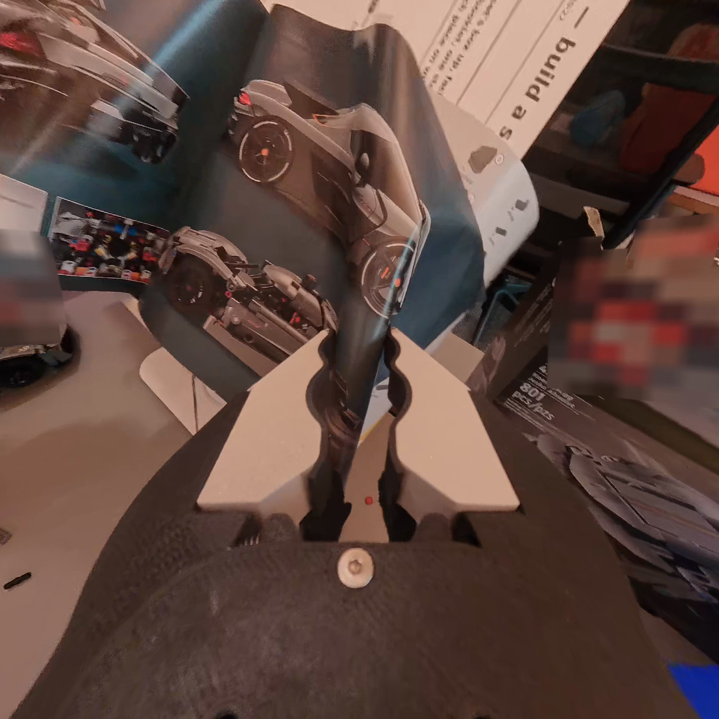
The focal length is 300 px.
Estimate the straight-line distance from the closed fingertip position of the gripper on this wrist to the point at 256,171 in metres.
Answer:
0.104

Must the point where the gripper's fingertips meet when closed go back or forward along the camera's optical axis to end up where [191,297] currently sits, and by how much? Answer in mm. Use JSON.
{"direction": "forward", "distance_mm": 32}

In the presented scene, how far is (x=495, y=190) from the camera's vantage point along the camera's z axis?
0.145 m

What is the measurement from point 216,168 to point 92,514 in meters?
0.338

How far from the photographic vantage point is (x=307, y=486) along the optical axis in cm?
6.9

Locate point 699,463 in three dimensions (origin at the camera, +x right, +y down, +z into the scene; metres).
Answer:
(0.198, 0.061, 0.176)

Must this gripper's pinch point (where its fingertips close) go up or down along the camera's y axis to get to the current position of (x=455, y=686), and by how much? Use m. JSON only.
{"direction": "down", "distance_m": 0.056}

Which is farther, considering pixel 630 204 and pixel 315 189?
pixel 630 204

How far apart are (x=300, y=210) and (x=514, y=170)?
0.344 ft

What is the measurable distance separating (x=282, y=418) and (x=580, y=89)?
3.752 feet

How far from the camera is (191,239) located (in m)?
0.181

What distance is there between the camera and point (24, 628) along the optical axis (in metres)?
0.243

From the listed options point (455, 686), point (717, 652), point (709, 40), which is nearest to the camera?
point (455, 686)

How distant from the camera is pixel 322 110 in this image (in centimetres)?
14.9

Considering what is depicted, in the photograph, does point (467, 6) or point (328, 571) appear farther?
point (467, 6)

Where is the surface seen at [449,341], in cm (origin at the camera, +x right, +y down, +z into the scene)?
(13.8, -2.8, 46.6)

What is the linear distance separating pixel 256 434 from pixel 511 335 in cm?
24.5

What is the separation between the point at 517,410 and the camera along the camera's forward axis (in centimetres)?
25.3

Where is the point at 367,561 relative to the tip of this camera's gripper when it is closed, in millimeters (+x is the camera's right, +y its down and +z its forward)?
(1, 49, -101)

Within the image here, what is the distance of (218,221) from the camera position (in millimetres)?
173

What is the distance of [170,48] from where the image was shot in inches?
5.89

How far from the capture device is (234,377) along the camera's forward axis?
18.2cm

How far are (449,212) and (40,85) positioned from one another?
19.9 centimetres

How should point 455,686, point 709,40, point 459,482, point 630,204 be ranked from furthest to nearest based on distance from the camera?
point 630,204, point 709,40, point 459,482, point 455,686

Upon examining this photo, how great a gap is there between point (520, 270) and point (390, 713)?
1.238 metres

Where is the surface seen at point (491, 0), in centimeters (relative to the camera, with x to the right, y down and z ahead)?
(6.2, -16.9, 14.2)

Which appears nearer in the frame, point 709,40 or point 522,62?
point 522,62
